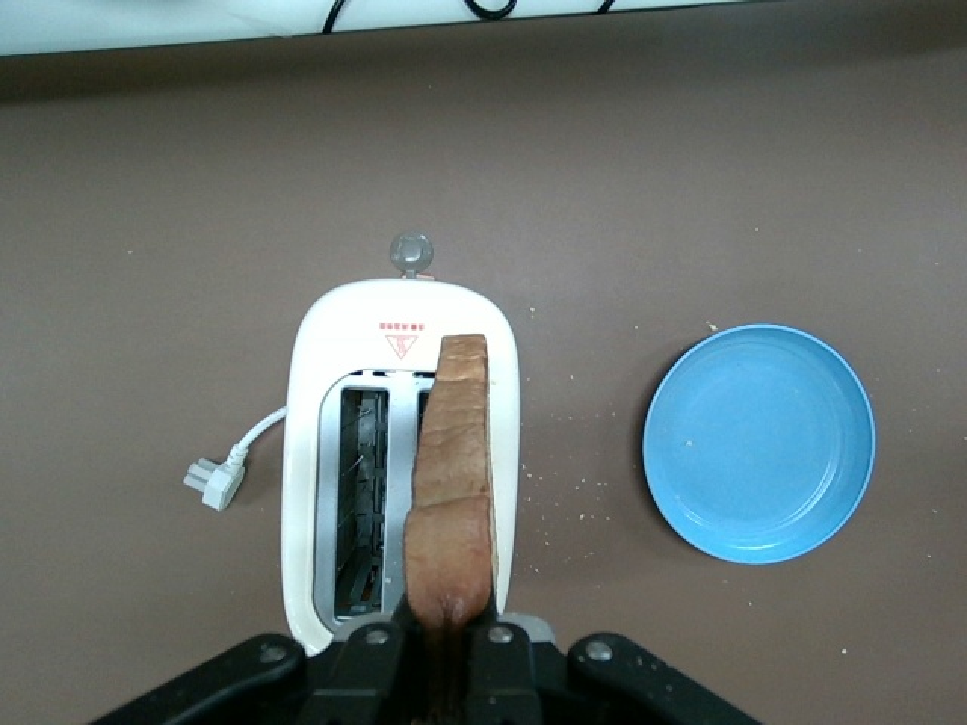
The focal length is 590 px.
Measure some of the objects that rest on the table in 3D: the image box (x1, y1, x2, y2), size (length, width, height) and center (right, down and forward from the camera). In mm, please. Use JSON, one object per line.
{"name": "blue plate", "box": [642, 325, 875, 563], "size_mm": [192, 190, 23], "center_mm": [230, 68, 488]}

